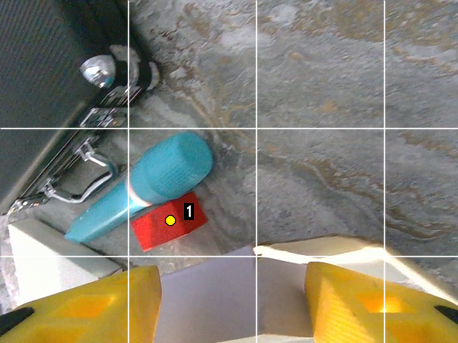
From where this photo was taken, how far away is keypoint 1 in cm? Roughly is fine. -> 22 centimetres
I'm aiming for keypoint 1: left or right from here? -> left
